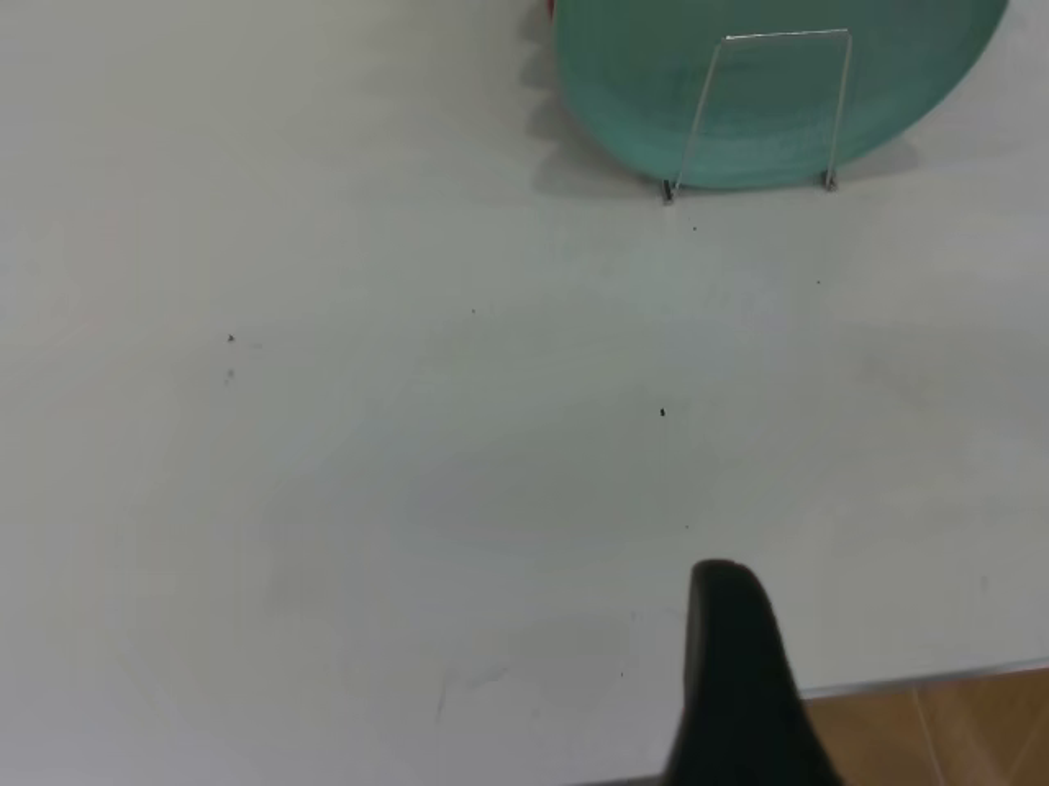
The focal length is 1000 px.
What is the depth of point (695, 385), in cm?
47.7
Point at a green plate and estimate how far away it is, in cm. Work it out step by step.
Pixel: (623, 84)
Opposite edges: (563, 96), (944, 96)
Size in pixels = 944 - 563 = 381 px
Real size ~ 17.9 cm
Distance from the camera = focal length * real size / size in pixels = 1000 * 17.9 / 381 = 47.0 cm
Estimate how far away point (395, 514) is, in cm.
45.3
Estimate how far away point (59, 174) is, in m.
0.544
